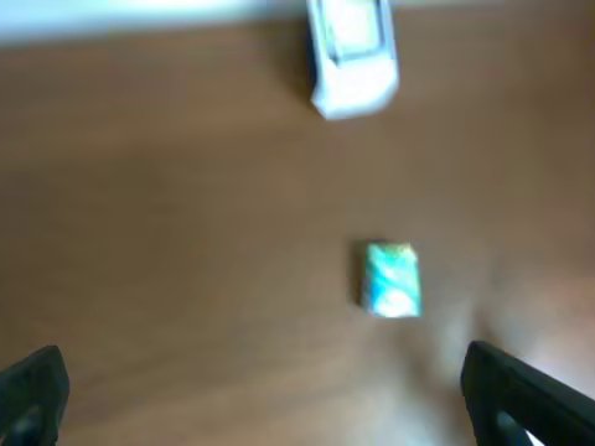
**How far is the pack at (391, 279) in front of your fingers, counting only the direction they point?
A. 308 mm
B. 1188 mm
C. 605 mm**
A. 308 mm

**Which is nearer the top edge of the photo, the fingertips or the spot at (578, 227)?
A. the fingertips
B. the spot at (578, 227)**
B. the spot at (578, 227)

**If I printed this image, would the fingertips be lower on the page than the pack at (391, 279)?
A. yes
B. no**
A. yes

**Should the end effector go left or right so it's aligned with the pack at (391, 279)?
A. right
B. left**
A. right

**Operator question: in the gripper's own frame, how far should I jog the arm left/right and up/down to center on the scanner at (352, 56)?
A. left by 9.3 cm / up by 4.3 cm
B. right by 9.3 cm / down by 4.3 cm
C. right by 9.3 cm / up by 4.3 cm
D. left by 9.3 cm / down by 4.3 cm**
C. right by 9.3 cm / up by 4.3 cm

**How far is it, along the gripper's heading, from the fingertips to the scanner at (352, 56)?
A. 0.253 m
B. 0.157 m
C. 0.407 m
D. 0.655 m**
C. 0.407 m

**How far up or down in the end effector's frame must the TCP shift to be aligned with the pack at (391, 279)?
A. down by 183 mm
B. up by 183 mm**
A. down by 183 mm

